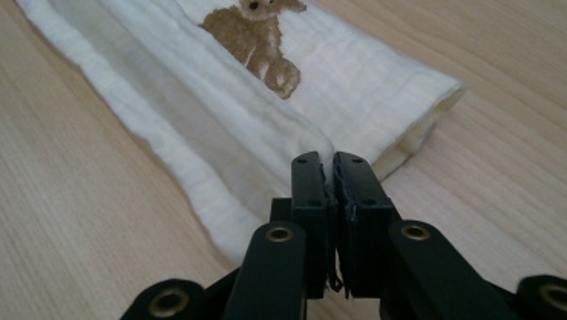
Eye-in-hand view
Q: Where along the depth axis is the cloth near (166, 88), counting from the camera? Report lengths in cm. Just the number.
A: 16.2
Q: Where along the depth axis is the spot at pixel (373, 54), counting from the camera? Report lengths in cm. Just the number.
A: 16.3
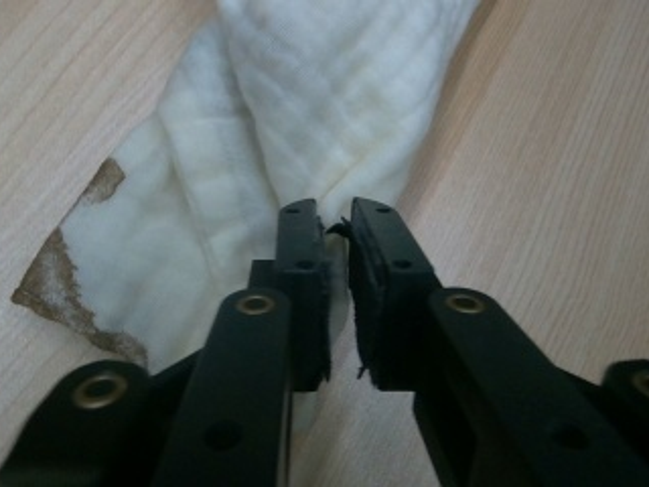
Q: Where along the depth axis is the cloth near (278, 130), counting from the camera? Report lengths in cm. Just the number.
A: 11.0
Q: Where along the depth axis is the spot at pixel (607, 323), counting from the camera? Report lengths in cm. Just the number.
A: 13.5
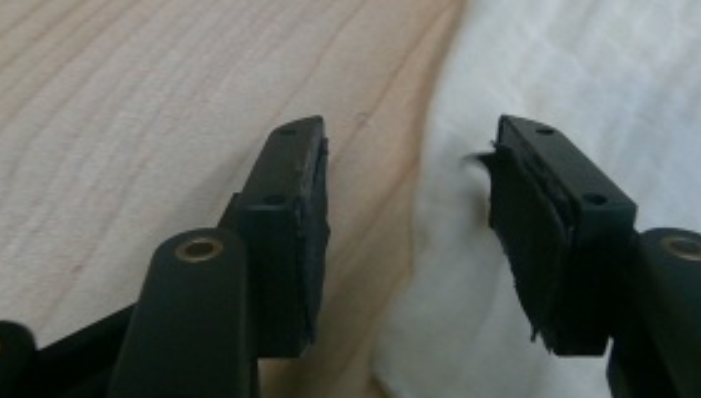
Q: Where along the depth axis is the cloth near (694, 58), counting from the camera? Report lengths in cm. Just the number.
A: 13.8
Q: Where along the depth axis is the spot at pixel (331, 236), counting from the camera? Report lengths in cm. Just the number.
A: 11.1
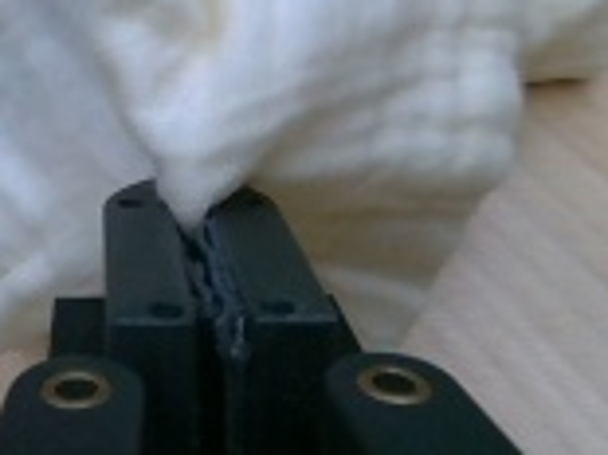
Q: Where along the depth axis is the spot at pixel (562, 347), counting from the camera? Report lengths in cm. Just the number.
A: 14.4
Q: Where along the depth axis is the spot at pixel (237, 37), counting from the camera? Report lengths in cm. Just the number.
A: 9.2
